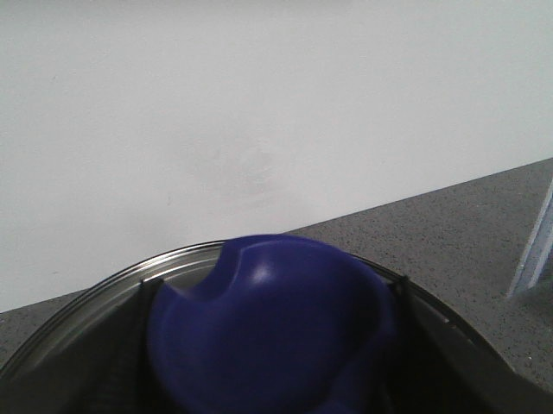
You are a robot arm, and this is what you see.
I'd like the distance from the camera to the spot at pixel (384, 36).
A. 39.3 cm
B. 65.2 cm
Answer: A
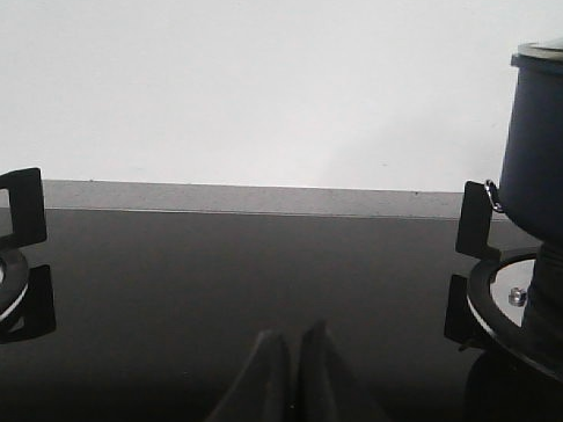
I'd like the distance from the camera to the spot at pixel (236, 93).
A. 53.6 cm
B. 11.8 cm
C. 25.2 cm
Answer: A
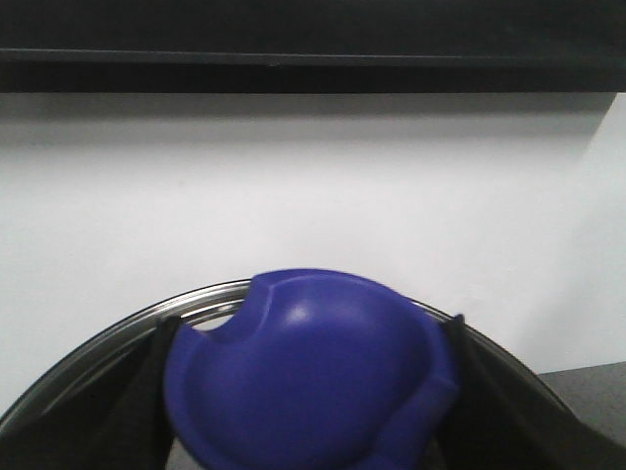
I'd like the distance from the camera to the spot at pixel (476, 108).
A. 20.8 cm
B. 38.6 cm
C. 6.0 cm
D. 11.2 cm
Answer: B
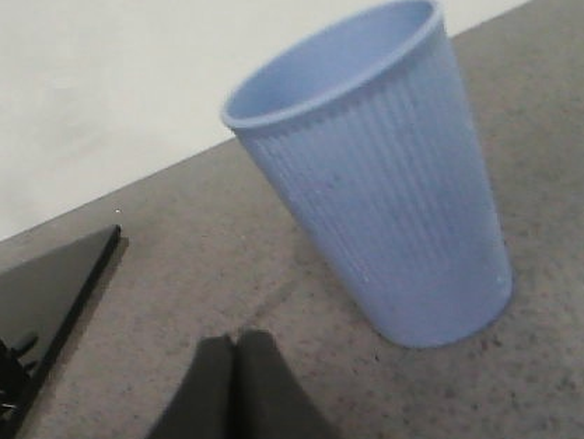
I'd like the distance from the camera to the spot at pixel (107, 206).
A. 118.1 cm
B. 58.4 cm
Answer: B
